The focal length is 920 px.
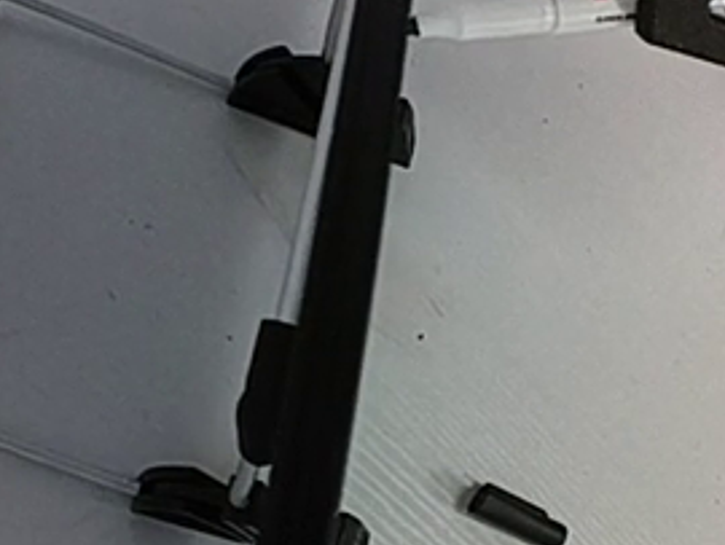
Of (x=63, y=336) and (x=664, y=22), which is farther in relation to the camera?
(x=63, y=336)

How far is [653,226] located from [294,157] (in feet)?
0.64

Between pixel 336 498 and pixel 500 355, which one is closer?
pixel 336 498

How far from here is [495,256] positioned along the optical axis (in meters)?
0.38

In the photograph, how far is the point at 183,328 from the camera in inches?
11.84

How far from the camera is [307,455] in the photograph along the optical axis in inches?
2.80

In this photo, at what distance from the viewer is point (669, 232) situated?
17.48 inches

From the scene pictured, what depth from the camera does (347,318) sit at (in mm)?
77

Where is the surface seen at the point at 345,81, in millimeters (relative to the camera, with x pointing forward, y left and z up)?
(88, 2, 19)

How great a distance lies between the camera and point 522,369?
367mm

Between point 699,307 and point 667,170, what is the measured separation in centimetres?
7.5

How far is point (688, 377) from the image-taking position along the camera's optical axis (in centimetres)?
41.5

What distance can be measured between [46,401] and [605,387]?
0.23 metres

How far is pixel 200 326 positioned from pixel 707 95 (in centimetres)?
35.3

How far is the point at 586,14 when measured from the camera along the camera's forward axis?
184 millimetres

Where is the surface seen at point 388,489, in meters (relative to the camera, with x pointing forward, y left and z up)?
(0.318, -0.010, -0.077)

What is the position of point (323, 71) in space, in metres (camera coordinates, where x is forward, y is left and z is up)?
(0.351, 0.015, 0.079)

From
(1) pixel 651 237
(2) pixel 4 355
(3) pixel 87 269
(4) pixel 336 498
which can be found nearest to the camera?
(4) pixel 336 498

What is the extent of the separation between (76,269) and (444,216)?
0.15 meters

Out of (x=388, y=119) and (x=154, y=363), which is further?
(x=154, y=363)

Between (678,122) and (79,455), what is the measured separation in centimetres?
36.6

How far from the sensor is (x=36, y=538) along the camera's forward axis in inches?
9.95

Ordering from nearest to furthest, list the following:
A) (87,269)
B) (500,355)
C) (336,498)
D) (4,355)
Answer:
(336,498) → (4,355) → (87,269) → (500,355)
